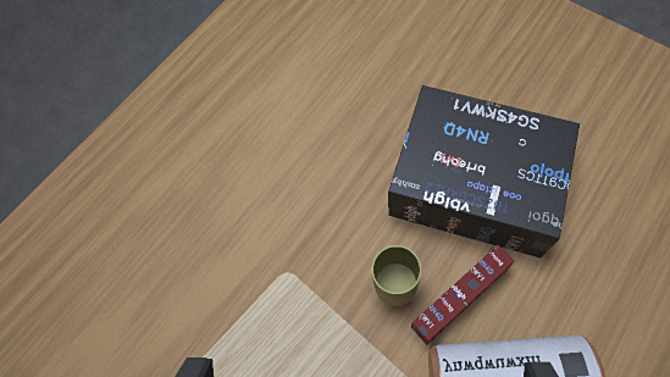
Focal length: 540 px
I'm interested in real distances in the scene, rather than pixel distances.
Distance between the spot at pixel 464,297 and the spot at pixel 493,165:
0.113 metres
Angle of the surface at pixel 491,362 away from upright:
62 degrees
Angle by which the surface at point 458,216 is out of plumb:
1 degree
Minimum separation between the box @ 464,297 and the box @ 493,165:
0.007 metres
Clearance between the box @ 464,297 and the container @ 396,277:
0.016 metres
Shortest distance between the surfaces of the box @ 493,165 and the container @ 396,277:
0.041 metres
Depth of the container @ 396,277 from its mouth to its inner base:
0.052 metres
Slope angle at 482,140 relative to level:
0 degrees
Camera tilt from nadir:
23 degrees
